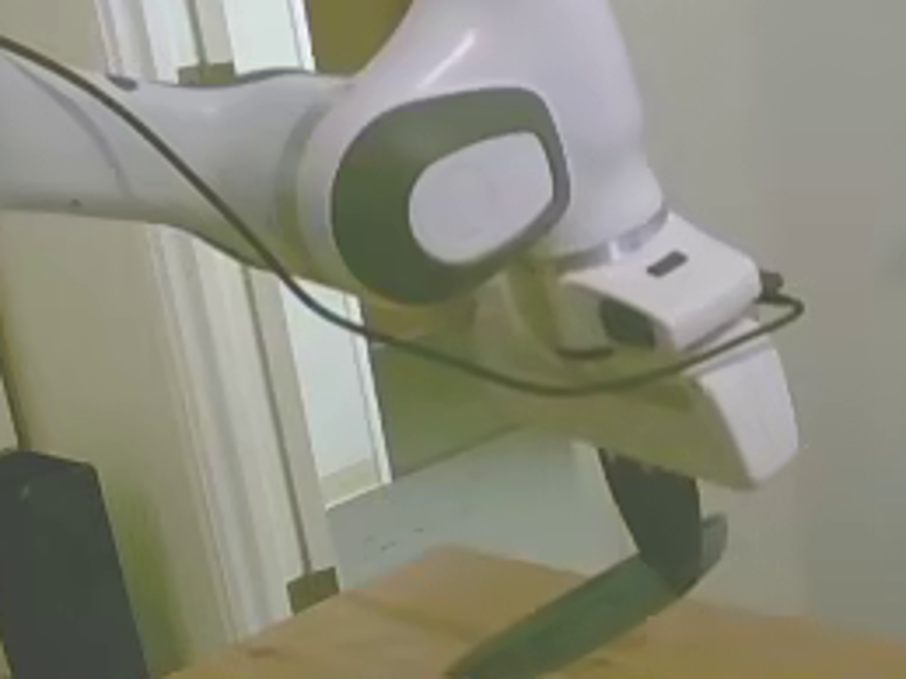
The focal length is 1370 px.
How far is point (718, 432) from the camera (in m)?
0.629
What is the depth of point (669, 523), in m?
0.724
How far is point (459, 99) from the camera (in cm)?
56.3
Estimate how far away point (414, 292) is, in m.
0.566
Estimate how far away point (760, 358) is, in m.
0.633
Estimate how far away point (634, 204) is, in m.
0.634
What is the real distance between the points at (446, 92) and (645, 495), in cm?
25.3
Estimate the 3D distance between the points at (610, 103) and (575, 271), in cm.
7.8
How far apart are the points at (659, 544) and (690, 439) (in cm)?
10.4
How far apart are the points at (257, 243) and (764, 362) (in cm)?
23.7
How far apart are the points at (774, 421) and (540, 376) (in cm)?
14.7
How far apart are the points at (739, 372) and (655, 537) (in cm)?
14.8
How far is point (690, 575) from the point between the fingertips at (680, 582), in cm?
1.2
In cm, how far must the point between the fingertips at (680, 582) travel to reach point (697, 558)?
2.1
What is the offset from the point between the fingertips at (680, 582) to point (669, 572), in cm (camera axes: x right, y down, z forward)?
-0.6, -0.8, -1.9
